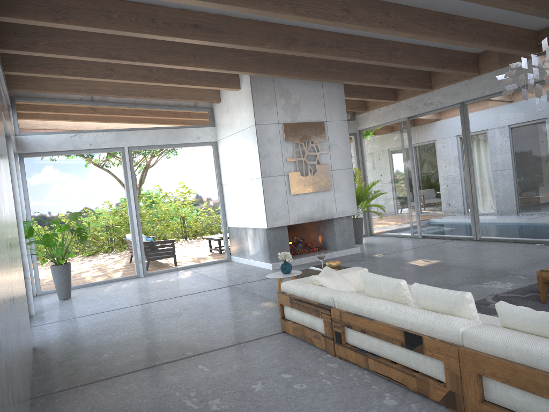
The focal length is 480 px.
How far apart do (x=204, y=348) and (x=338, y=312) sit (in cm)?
149

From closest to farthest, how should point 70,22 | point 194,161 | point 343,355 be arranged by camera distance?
point 343,355 → point 70,22 → point 194,161

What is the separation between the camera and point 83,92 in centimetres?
887

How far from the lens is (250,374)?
12.5 ft

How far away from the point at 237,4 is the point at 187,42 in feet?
4.26

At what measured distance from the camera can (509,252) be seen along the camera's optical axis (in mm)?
7775

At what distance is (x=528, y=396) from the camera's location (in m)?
2.39

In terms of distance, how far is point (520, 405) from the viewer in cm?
244

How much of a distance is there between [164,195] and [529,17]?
7.30 meters

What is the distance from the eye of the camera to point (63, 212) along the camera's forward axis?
9.20m

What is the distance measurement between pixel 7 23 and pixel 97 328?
4251 mm

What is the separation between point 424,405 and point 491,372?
59 centimetres

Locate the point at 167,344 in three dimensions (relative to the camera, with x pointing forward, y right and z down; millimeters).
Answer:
(4898, -1107, 1422)

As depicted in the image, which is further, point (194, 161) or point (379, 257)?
point (194, 161)

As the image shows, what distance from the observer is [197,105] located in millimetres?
10439

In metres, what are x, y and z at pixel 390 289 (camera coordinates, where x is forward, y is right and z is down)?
(3.57, 0.87, 0.63)

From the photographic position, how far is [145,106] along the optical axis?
32.4ft

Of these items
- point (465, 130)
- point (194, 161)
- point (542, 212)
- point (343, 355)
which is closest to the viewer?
point (343, 355)

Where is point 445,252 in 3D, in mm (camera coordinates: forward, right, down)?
(8423, 3035, 831)

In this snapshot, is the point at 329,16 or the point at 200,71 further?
the point at 200,71

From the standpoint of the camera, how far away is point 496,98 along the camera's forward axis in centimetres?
868

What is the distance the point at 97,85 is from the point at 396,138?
6.55 m

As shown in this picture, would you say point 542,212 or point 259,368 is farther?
point 542,212
